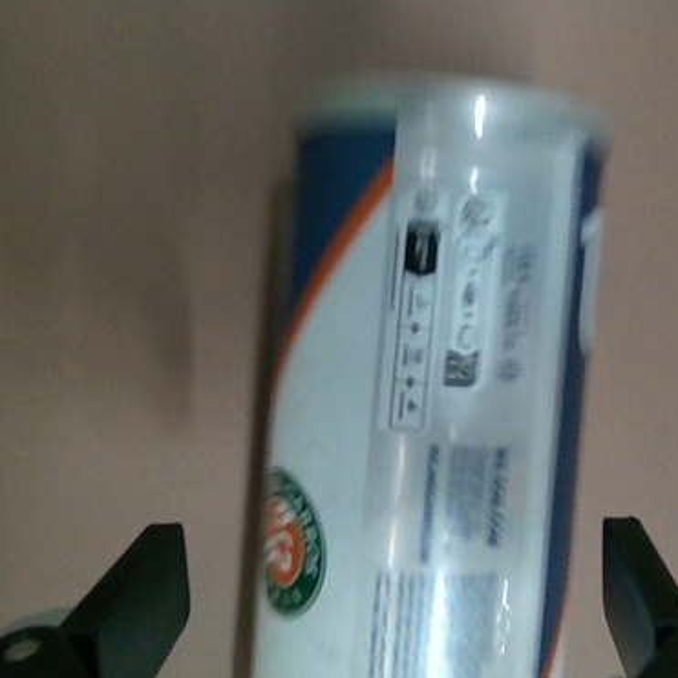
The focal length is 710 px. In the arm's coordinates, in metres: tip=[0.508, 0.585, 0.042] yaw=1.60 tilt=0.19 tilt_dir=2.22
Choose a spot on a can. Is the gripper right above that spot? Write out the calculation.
Can: pixel (424, 435)
Spot straight below the gripper: (396, 536)
Error right in the image: about 0.004 m
Error up in the image: about 0.029 m
Image right, in the arm's axes = (cos(yaw), sin(yaw)) = (cos(1.60), sin(1.60)) = (-0.029, 1.000)
Image up, in the arm's axes = (-sin(yaw), cos(yaw)) = (-1.000, -0.029)
Move = error right * image right + error up * image up = 0.004 * (-0.029, 1.000) + 0.029 * (-1.000, -0.029) = (-0.029, 0.003) m
Target = tip + move = (0.508, 0.585) + (-0.029, 0.003) = (0.479, 0.588) m
Distance to move = sqrt((-0.029)^2 + 0.003^2) = 0.029 m
Lined up (within 0.02 m)? 0.029 >= 0.02, so no
